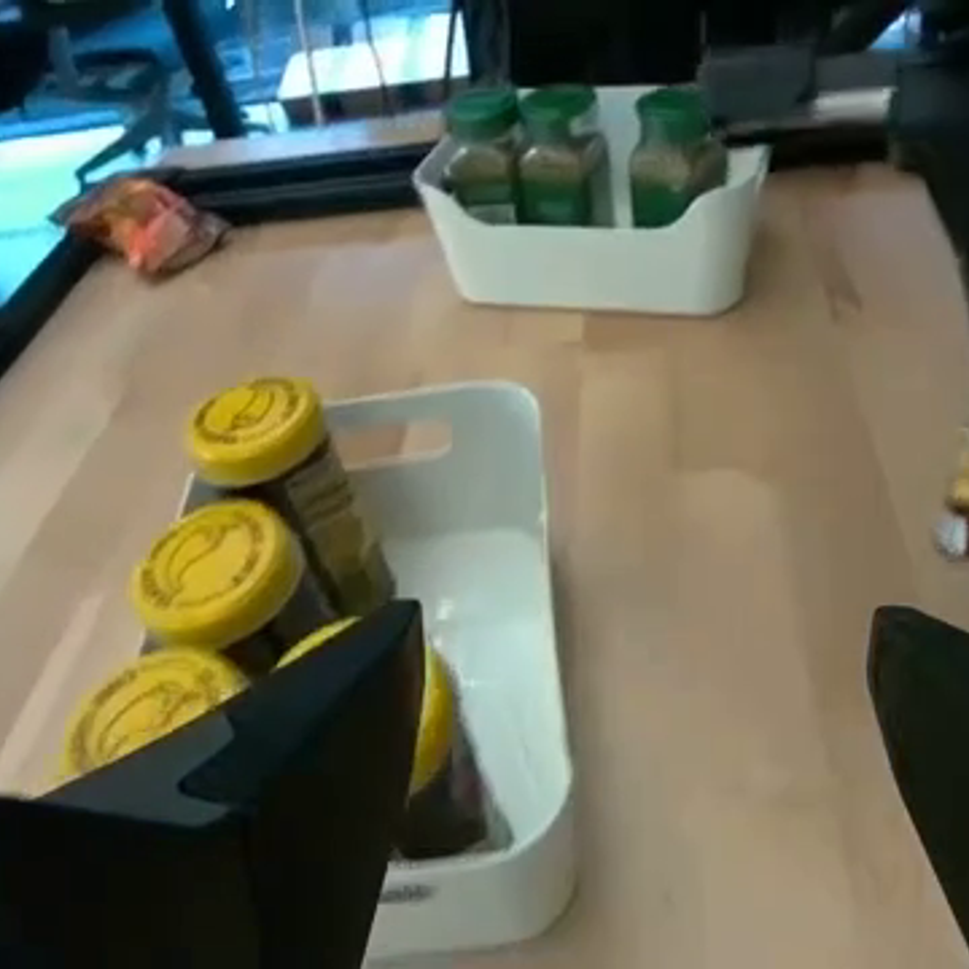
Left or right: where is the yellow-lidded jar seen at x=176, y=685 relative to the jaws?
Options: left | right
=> left
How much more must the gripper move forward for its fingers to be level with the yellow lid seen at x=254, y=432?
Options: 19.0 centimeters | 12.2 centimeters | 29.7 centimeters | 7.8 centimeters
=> 19.0 centimeters
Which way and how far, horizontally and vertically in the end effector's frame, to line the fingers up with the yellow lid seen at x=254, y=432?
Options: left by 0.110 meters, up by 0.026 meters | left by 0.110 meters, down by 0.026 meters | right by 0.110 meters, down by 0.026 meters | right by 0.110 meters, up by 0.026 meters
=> left by 0.110 meters, down by 0.026 meters
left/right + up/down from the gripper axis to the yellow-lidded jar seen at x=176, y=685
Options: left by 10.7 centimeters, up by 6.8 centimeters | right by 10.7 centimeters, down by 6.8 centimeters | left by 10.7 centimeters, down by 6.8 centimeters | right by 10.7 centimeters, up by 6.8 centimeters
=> left by 10.7 centimeters, down by 6.8 centimeters
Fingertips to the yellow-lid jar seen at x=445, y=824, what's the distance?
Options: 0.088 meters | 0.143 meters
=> 0.143 meters
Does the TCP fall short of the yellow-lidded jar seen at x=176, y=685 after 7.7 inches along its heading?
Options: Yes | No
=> No
